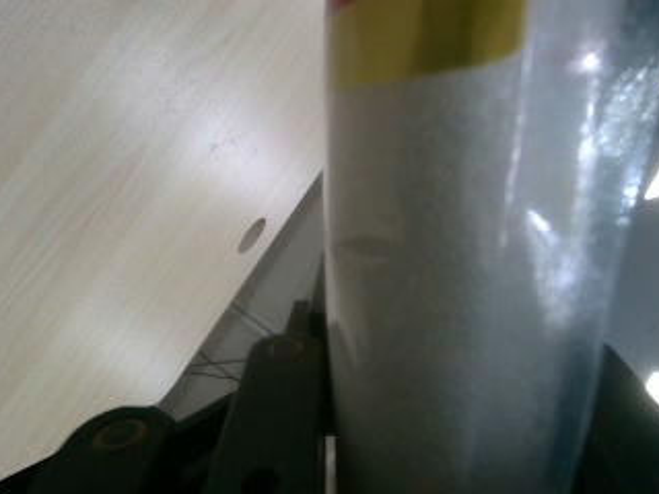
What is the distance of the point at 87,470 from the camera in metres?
0.059

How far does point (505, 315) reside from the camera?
57 millimetres

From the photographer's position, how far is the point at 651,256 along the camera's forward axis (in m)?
2.189

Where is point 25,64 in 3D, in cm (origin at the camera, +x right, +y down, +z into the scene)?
(-11.9, -7.2, 18.5)

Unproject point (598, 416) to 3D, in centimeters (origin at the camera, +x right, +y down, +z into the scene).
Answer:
(4.0, 2.5, 6.3)

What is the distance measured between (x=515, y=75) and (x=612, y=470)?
0.170ft

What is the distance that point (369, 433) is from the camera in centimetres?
6.5

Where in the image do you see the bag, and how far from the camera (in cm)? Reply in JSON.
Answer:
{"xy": [464, 256], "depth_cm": 5.6}

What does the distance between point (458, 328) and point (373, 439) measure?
0.84 inches

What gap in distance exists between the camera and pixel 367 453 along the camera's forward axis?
66 millimetres

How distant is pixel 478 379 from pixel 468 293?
1.2 cm

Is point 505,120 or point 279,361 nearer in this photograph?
point 505,120

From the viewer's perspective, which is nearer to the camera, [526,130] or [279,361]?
[526,130]

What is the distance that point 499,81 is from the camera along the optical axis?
0.050 meters

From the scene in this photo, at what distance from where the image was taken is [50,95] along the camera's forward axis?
200 millimetres

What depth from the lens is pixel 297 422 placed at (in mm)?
62

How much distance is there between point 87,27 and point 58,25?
1.1 cm
